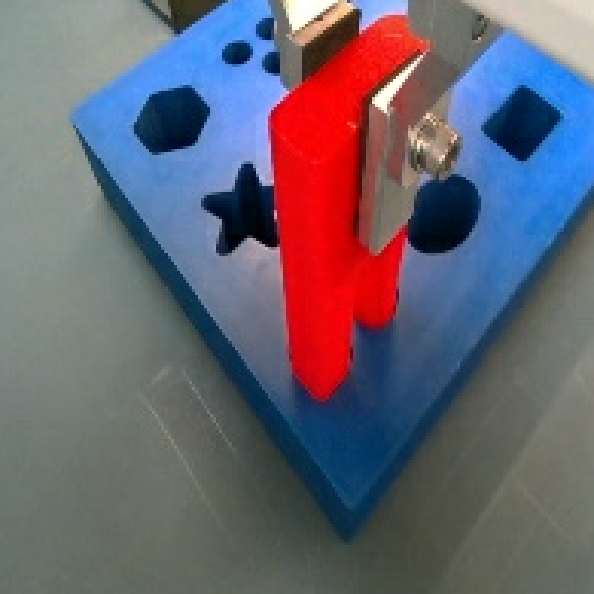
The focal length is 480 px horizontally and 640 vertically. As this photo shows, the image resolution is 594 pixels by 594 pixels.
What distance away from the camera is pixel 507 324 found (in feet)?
0.812

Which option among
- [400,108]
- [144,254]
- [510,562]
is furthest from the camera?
[144,254]

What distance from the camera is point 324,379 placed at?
185 millimetres

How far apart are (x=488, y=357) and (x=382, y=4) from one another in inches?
7.14

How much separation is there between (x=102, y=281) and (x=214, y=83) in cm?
11.0

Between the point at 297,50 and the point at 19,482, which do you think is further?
the point at 19,482

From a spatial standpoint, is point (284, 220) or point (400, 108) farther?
point (284, 220)

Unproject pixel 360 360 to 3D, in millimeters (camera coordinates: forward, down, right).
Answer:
(203, 20, 27)

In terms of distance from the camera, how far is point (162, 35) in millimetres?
381

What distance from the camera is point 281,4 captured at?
4.93 inches

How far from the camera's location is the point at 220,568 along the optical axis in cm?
21.8

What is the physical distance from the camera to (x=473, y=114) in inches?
10.21

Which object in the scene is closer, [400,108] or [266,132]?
[400,108]

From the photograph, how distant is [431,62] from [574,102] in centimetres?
20.0

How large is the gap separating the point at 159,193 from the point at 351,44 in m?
0.143

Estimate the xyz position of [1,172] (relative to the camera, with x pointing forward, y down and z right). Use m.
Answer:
(0.328, -0.063, -0.199)

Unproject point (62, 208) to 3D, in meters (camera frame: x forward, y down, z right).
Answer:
(0.312, -0.043, -0.151)

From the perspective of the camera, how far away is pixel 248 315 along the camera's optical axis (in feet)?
0.705

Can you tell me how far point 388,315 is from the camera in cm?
20.5

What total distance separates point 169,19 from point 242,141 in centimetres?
17.7

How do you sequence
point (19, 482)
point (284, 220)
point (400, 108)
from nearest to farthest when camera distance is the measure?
point (400, 108), point (284, 220), point (19, 482)

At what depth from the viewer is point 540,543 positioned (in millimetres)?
214

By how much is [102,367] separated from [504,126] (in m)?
0.252
